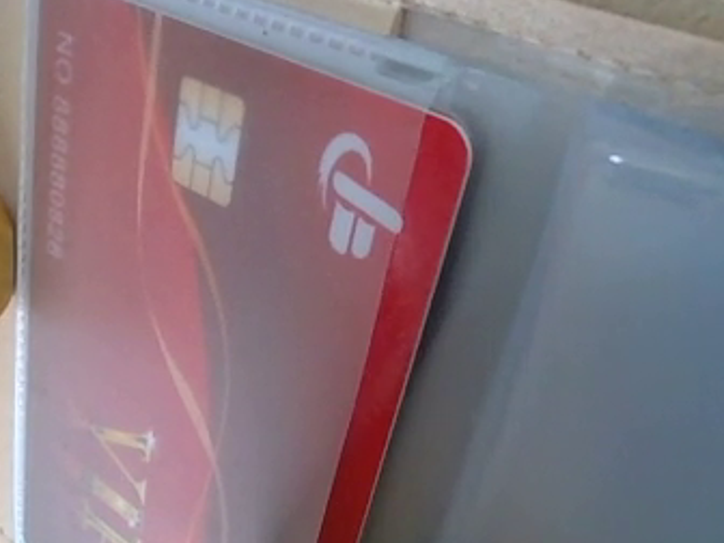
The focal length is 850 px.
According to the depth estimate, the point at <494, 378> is eight centimetres from the camera.
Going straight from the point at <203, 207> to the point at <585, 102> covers four centimetres.
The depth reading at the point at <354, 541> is nine centimetres.
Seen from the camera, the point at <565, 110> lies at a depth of seven centimetres.
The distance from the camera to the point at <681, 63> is six centimetres.
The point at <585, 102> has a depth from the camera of seven centimetres.
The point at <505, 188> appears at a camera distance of seven centimetres.
